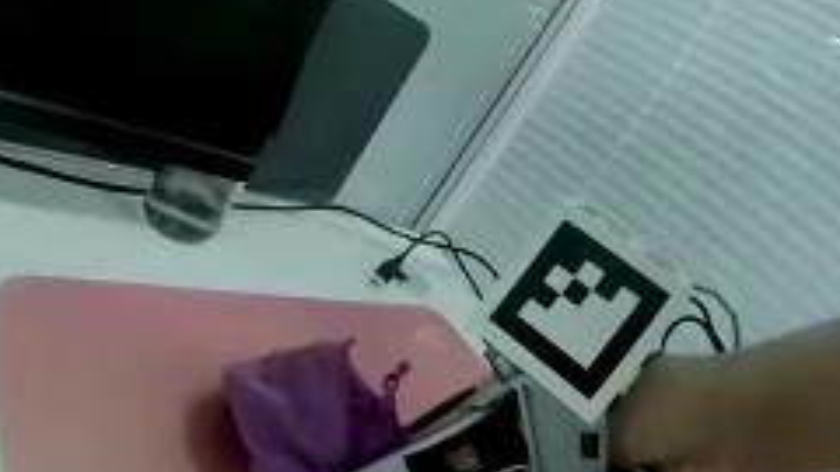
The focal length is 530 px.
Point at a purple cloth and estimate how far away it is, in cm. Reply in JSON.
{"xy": [299, 421], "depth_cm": 26.5}
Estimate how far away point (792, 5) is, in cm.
47.7
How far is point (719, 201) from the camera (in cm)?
53.8
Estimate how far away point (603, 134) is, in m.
0.649
